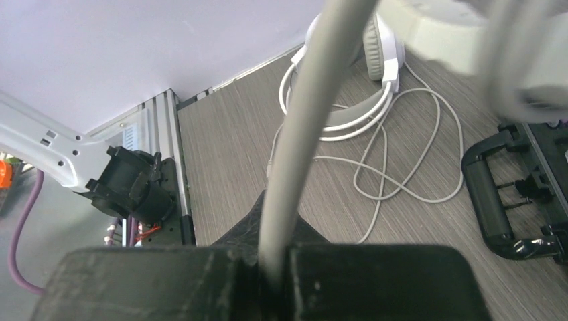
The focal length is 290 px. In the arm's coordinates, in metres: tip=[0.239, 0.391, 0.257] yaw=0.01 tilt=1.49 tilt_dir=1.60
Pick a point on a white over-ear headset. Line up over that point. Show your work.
White over-ear headset: pixel (381, 47)
Where the gripper would land: (339, 292)
Gap right in the image: about 0.110 m
Gap up in the image: about 0.298 m
Image right, in the arm's axes = (cos(yaw), sin(yaw)) = (cos(0.01), sin(0.01)) = (1.000, 0.010)
Image up, in the arm's axes = (-sin(yaw), cos(yaw)) = (-0.010, 1.000)
Move = gap right * image right + gap up * image up = 0.110 * (1.000, 0.010) + 0.298 * (-0.010, 1.000) = (0.107, 0.299) m
Target = tip + move = (0.239, 0.391) + (0.107, 0.299) = (0.346, 0.690) m
Distance to move = sqrt(0.107^2 + 0.299^2) = 0.318 m
Lined up before moving (within 0.02 m)? 0.318 >= 0.02, so no
